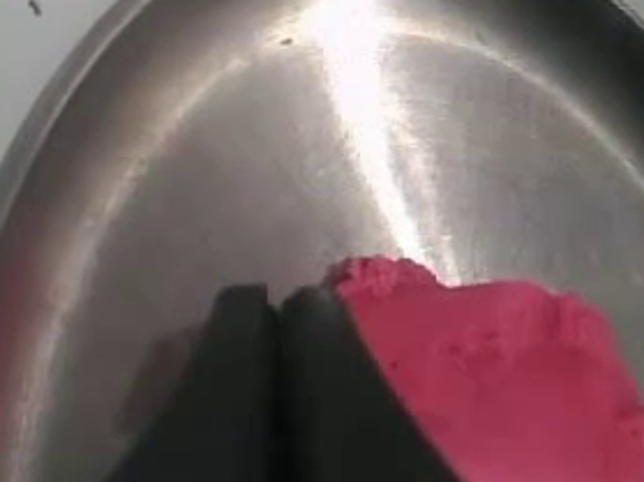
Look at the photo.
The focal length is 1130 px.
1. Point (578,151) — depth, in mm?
288 mm
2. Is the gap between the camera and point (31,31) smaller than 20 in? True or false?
true
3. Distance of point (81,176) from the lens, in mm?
187 mm
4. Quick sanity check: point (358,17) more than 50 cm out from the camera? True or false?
false
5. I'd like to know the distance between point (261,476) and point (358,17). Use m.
0.171 m
